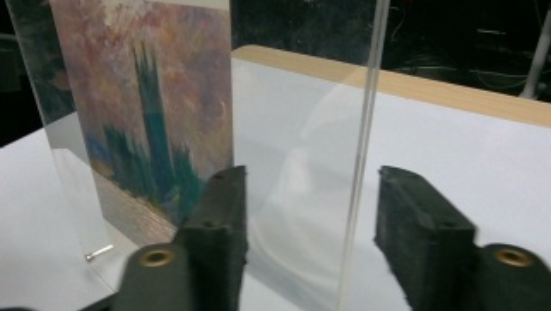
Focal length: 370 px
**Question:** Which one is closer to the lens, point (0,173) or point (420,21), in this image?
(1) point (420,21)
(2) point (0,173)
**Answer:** (2) point (0,173)

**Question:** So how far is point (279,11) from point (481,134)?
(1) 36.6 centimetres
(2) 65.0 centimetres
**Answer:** (1) 36.6 centimetres

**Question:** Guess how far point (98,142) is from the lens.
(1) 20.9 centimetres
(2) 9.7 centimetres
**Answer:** (1) 20.9 centimetres

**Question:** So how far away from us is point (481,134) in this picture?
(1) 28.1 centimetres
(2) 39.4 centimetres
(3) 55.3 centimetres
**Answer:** (2) 39.4 centimetres

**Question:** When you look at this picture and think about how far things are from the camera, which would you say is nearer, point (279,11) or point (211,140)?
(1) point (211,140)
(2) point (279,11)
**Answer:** (2) point (279,11)

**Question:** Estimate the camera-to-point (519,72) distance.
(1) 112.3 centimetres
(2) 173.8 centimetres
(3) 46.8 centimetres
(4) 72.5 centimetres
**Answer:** (2) 173.8 centimetres

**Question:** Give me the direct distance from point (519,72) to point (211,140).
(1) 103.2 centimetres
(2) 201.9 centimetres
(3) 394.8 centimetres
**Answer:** (2) 201.9 centimetres

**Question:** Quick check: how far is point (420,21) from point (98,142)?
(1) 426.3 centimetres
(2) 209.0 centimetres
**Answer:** (2) 209.0 centimetres

